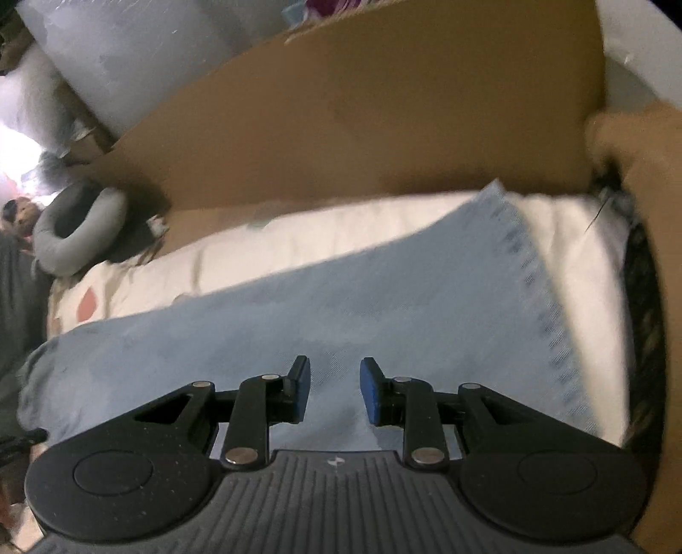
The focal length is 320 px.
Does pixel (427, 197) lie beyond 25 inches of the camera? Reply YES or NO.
NO
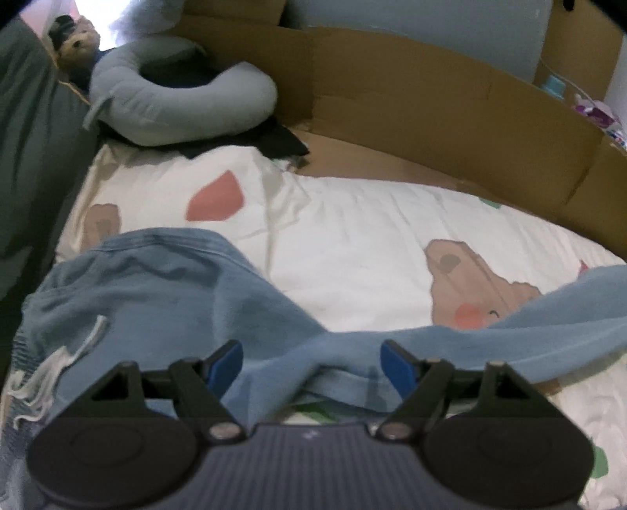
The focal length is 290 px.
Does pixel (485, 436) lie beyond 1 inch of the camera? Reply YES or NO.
YES
